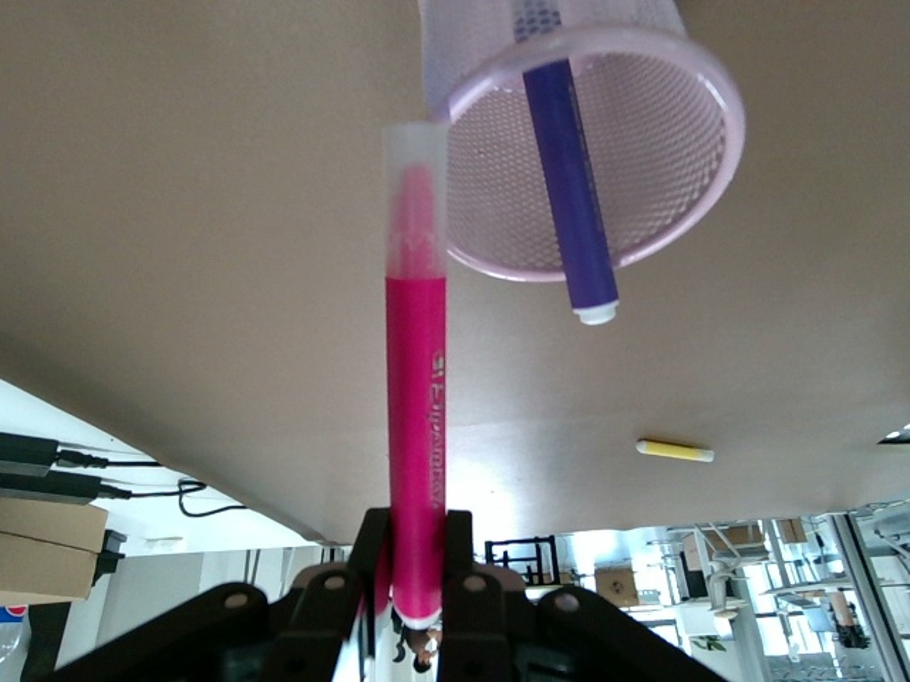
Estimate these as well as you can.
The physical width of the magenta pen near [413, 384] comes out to 0.014 meters.
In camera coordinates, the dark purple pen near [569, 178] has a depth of 0.160 meters.
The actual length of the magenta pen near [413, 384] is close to 0.128 meters.
